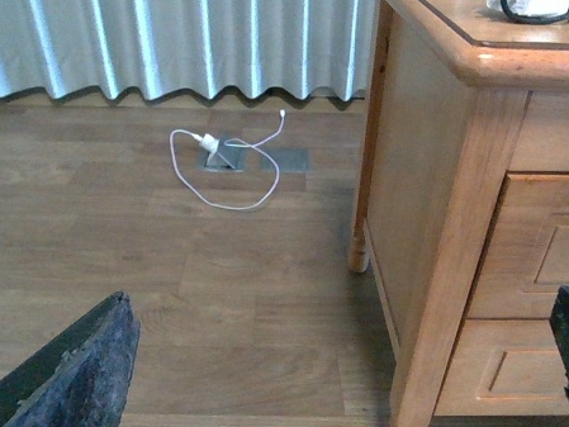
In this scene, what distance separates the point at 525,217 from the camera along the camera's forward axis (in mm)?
389

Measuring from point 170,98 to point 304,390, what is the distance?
47.96 inches

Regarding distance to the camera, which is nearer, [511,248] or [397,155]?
[511,248]

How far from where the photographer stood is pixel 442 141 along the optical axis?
0.42m

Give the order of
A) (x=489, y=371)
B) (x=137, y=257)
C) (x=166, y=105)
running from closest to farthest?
(x=489, y=371), (x=137, y=257), (x=166, y=105)

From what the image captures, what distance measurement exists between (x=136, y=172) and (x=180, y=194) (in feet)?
0.54

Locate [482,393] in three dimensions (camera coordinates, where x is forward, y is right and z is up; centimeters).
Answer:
(52.2, 20.6, -18.7)

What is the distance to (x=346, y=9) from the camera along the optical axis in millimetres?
1470

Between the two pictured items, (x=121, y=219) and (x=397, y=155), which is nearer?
(x=397, y=155)

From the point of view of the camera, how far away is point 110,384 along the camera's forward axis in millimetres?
92

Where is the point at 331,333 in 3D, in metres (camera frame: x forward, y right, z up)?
(0.817, 0.076, -0.194)

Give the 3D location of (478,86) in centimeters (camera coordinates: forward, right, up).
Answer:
(32.3, 12.5, 8.2)

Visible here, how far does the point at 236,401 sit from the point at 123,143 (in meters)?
0.91

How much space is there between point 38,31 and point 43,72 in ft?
0.43

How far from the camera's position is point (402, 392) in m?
0.54

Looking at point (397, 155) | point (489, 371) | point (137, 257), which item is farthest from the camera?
point (137, 257)

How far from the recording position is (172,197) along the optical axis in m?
1.16

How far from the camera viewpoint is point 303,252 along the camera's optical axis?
994 millimetres

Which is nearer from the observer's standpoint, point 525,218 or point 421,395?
point 525,218

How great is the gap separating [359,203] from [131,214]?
1.716ft

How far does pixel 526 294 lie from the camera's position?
1.442 ft

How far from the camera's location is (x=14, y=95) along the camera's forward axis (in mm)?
1600

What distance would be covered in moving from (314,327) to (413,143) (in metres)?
0.41
